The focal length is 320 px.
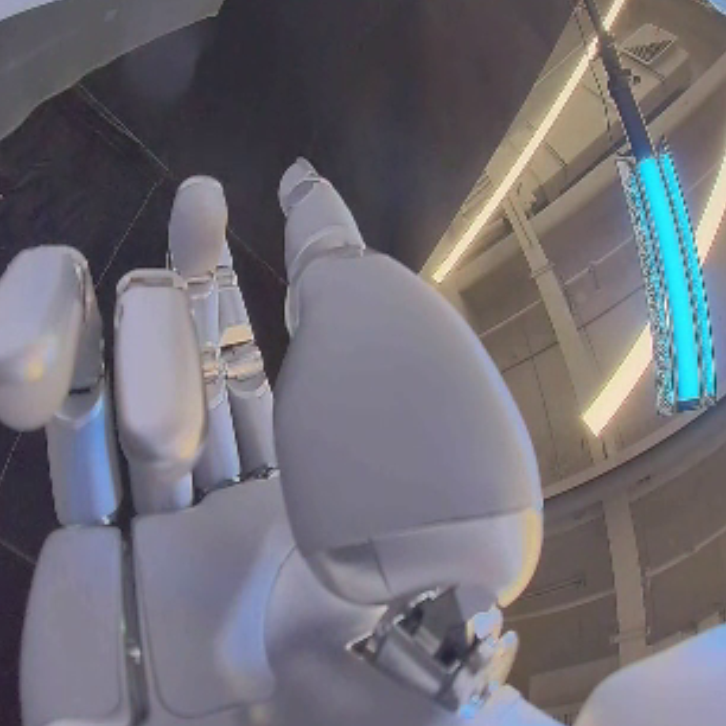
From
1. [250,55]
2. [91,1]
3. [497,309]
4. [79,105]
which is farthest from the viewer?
[497,309]

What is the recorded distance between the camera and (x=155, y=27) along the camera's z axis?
0.29 metres

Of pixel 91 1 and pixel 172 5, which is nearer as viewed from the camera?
pixel 91 1

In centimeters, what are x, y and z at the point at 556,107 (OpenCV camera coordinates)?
(164.1, -150.2, 201.1)

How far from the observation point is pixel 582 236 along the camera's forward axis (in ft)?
7.70

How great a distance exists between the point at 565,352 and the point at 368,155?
1.78 metres

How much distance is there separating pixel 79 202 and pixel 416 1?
1.18 m

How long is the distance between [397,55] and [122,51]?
964 mm

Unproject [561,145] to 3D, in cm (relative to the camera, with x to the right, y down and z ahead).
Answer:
(235.3, -180.1, 297.2)

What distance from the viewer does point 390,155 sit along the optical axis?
3.656 ft

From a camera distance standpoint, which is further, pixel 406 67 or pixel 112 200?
pixel 406 67

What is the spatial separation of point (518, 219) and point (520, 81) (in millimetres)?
1771

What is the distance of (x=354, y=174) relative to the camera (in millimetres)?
1096

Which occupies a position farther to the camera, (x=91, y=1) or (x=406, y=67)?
(x=406, y=67)

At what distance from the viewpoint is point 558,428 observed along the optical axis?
2313 mm

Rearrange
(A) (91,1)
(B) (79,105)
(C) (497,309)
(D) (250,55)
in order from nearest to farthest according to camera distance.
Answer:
1. (A) (91,1)
2. (B) (79,105)
3. (D) (250,55)
4. (C) (497,309)

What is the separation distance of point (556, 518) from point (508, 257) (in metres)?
2.22

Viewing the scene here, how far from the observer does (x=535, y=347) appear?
2562 millimetres

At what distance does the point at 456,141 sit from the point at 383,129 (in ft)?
1.23

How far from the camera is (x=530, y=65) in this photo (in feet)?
3.78

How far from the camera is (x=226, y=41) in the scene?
648 mm

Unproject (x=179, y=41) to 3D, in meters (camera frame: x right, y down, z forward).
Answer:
(-0.476, -0.689, 0.573)

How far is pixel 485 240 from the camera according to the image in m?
3.43
